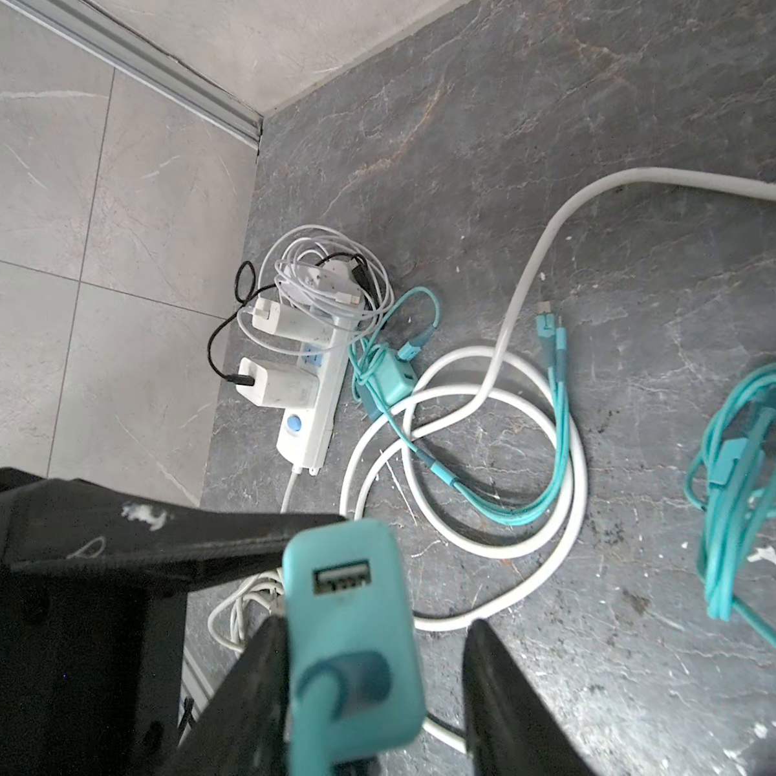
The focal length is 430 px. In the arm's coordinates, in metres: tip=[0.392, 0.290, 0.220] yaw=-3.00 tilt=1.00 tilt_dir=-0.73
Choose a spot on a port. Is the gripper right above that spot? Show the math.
Port: at (341, 577)
Going straight down, the gripper lands at: (372, 635)
Offset right in the picture ≈ -0.002 m
Offset up in the picture ≈ 0.011 m
Picture right, in the arm's axes = (cos(yaw), sin(yaw)) = (cos(-3.00), sin(-3.00)) = (-0.990, -0.141)
Picture up, in the arm's axes = (-sin(yaw), cos(yaw)) = (0.141, -0.990)
Move = offset right × picture right + offset up × picture up = -0.002 × (-0.990, -0.141) + 0.011 × (0.141, -0.990) = (0.004, -0.011) m
Target = tip + move = (0.392, 0.290) + (0.004, -0.011) = (0.396, 0.279) m
Distance to move = √(0.004² + (-0.011)²) = 0.012 m
Lined up (within 0.02 m)? 0.012 < 0.02, so yes
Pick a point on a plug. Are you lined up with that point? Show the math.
Plug: at (354, 678)
Going straight down, the gripper lands at: (372, 635)
Offset right in the picture ≈ 0.003 m
Offset up in the picture ≈ -0.005 m
Picture right, in the arm's axes = (cos(yaw), sin(yaw)) = (cos(-3.00), sin(-3.00)) = (-0.990, -0.141)
Picture up, in the arm's axes = (-sin(yaw), cos(yaw)) = (0.141, -0.990)
Move = offset right × picture right + offset up × picture up = 0.003 × (-0.990, -0.141) + (-0.005) × (0.141, -0.990) = (-0.004, 0.005) m
Target = tip + move = (0.392, 0.290) + (-0.004, 0.005) = (0.388, 0.295) m
Distance to move = √((-0.004)² + 0.005²) = 0.006 m
Lined up (within 0.02 m)? 0.006 < 0.02, so yes
